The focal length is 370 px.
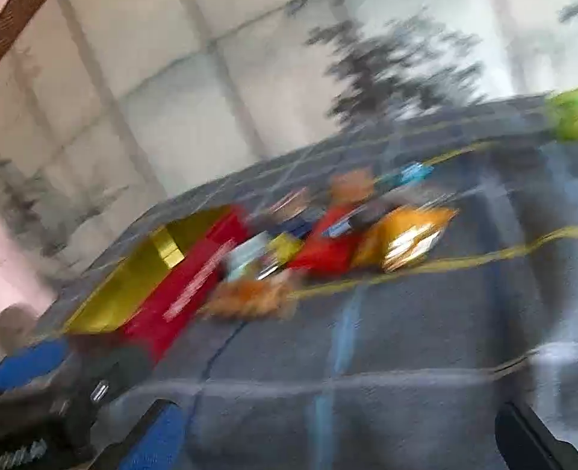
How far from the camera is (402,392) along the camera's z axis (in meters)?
0.17

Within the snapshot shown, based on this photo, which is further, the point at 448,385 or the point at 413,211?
the point at 413,211

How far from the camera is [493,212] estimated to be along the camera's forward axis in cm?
28.4

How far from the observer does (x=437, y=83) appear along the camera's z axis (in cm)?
107.6

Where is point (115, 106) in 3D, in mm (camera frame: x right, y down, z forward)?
(-750, -570, 1408)

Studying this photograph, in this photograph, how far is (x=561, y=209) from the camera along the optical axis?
0.24 meters

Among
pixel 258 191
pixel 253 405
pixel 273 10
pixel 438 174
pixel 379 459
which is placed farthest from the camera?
pixel 273 10

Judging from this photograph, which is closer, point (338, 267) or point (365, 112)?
point (338, 267)

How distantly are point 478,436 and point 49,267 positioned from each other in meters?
2.58

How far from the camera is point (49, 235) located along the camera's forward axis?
193.1cm

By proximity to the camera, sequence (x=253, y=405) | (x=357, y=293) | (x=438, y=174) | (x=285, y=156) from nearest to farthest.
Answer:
(x=253, y=405)
(x=357, y=293)
(x=438, y=174)
(x=285, y=156)

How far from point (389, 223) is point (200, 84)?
1249 millimetres

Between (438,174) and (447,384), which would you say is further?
(438,174)

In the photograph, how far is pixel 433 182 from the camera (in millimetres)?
386

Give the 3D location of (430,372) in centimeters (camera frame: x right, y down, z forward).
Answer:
(7.5, 7.2, 17.7)

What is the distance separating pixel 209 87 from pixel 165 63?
219mm

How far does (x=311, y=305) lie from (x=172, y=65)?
1326 mm

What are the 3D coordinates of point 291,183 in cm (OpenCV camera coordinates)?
(0.3, -8.4, 60.5)

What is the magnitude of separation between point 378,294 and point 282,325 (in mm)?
75

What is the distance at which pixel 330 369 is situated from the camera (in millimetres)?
212

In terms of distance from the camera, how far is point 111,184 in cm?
162.6

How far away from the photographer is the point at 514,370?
0.15m

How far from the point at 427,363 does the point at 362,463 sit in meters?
0.07
